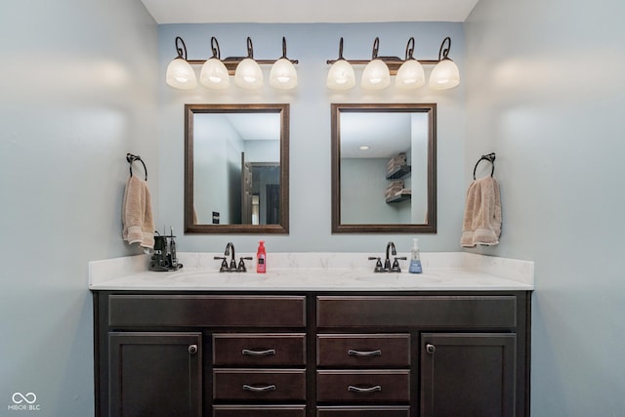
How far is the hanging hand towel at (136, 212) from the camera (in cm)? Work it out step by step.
Edges: (137, 176), (139, 245)
Real size ≈ 36.6 cm
Size in pixels = sqrt((139 - 137)^2 + (245 - 176)^2) = 69 px
Focal length ≈ 310 px
Distance from the camera = focal length * real size / size in pixels = 310 * 36.6 / 69 = 164.4 cm
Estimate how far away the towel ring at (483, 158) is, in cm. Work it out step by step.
Edges: (491, 152), (491, 177)
Real size ≈ 13.5 cm
Size in pixels = 177 - 152 = 25 px
Distance from the camera = focal length * real size / size in pixels = 310 * 13.5 / 25 = 167.4 cm
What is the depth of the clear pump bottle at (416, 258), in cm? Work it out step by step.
Edges: (415, 238), (415, 274)
Real size ≈ 21.6 cm
Size in pixels = 274 - 238 = 36 px
Distance from the camera = focal length * real size / size in pixels = 310 * 21.6 / 36 = 186.0 cm
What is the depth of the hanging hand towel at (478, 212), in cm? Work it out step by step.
Edges: (487, 176), (478, 245)
Real size ≈ 36.3 cm
Size in pixels = sqrt((487 - 478)^2 + (245 - 176)^2) = 70 px
Distance from the camera = focal length * real size / size in pixels = 310 * 36.3 / 70 = 160.8 cm
